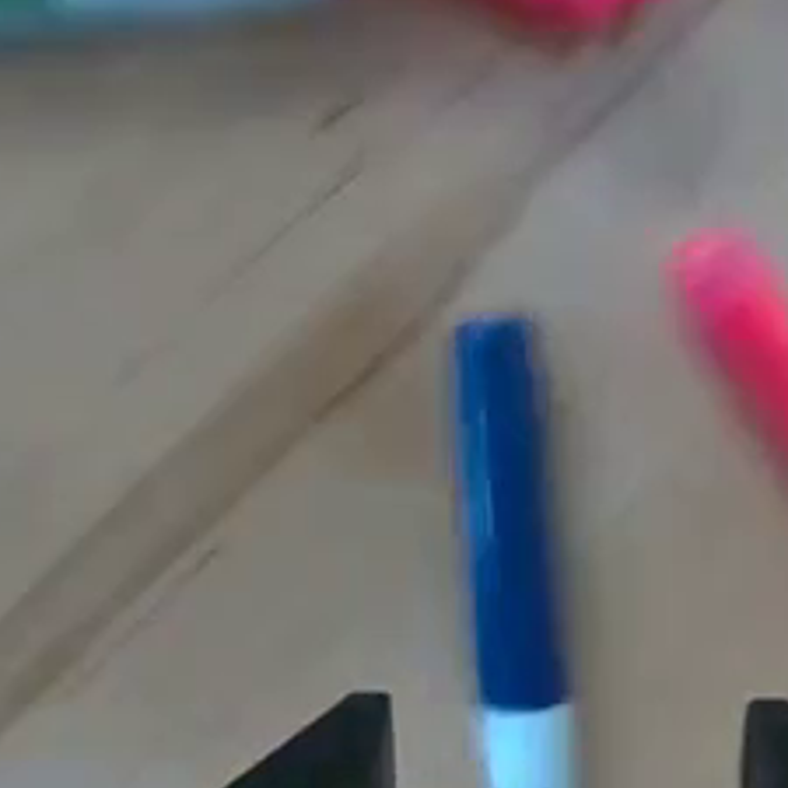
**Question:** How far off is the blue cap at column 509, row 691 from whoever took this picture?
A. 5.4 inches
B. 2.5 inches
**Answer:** A.

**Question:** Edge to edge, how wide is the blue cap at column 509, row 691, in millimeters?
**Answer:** 11 millimeters.

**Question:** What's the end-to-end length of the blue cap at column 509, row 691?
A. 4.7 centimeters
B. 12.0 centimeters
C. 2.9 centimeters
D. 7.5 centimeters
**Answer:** A.

